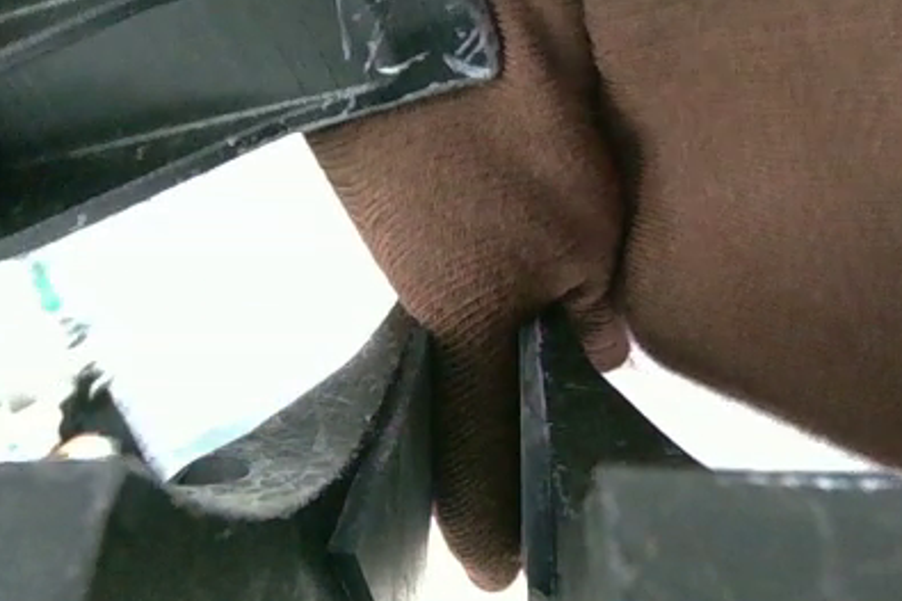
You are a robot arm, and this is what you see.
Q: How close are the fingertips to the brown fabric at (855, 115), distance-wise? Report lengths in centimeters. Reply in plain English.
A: Right now, the brown fabric at (855, 115) is 7.2 cm from the gripper tips.
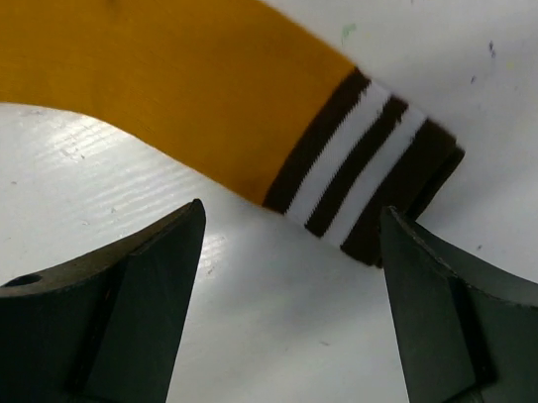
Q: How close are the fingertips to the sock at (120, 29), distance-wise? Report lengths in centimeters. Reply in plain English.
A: Right now, the sock at (120, 29) is 11.3 cm from the gripper tips.
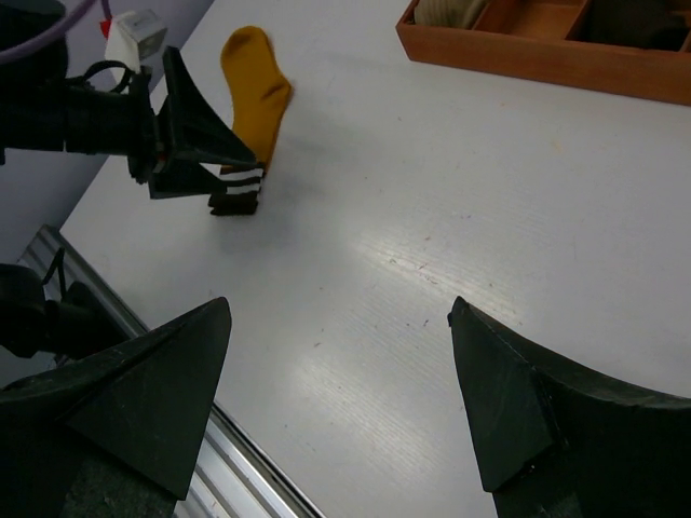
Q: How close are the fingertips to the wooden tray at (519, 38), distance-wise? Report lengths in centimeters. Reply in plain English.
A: Right now, the wooden tray at (519, 38) is 33.8 cm from the gripper tips.
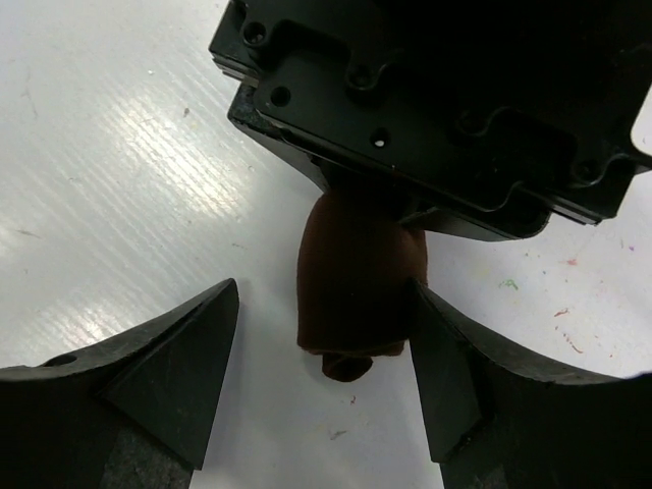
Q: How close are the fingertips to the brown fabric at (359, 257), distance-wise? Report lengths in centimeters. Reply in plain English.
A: Right now, the brown fabric at (359, 257) is 2.4 cm from the gripper tips.
